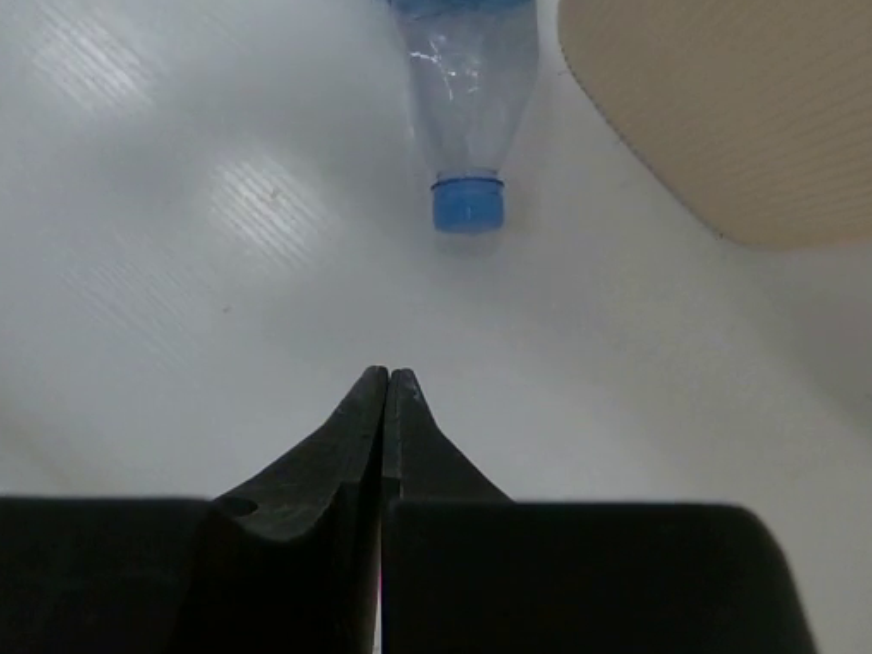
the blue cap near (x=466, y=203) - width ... 1.2 inches
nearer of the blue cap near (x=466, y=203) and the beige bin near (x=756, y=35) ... The beige bin
